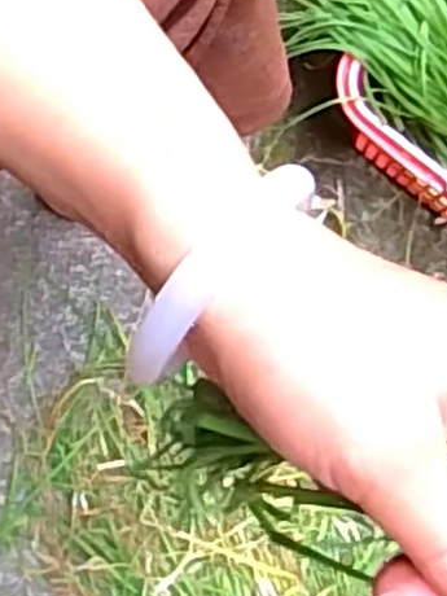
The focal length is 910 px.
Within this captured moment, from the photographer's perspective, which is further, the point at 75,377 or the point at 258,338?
the point at 75,377

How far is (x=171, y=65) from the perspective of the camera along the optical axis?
9.37 inches

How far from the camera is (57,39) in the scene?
0.23 metres

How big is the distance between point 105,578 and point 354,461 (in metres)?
0.49

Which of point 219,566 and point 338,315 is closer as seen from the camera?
point 338,315

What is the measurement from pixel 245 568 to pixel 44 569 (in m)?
0.14

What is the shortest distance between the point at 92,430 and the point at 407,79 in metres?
0.35

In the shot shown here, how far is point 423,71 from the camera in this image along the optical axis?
2.182 feet

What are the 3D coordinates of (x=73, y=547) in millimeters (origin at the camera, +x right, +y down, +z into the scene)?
(-107, 174, 658)

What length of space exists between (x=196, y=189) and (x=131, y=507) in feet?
1.54

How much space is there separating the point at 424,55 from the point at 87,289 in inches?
12.35

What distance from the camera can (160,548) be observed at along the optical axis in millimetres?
654

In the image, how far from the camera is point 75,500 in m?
0.66

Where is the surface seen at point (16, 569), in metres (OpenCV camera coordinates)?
(-0.152, 0.197, 0.680)

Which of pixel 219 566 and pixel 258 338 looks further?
pixel 219 566

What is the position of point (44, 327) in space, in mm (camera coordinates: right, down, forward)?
(-141, 23, 711)

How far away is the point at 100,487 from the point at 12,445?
82 millimetres

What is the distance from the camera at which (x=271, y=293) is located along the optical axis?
21.8 centimetres

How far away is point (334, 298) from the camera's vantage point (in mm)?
219

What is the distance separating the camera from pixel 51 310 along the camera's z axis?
2.343 feet

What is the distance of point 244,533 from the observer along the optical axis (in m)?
0.66
